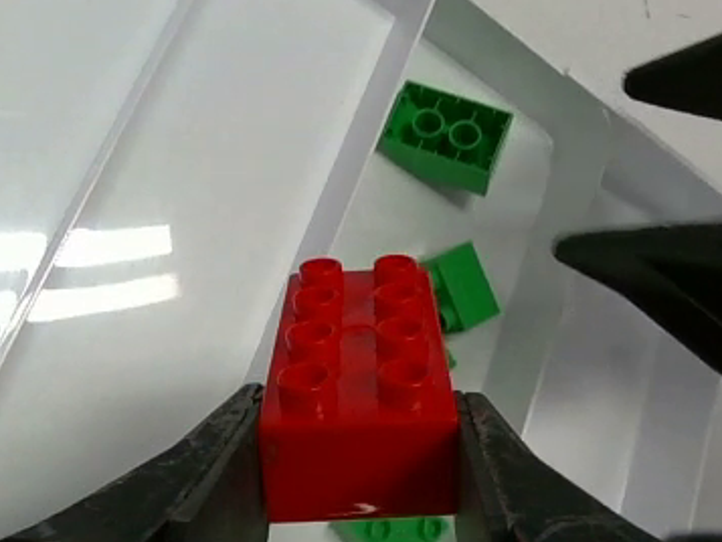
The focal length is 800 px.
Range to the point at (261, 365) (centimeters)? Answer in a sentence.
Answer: The camera sees the point at (261, 365) at a depth of 29.0 cm.
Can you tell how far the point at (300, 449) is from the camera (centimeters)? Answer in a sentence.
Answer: In camera coordinates, the point at (300, 449) has a depth of 12.6 cm.
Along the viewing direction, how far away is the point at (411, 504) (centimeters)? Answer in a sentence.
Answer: Looking through the camera, the point at (411, 504) is about 13.2 cm away.
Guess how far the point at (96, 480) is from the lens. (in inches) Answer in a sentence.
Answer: Relative to the camera, the point at (96, 480) sits at a depth of 10.3 in.
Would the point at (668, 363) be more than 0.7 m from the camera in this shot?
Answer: no
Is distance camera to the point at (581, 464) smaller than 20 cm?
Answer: no
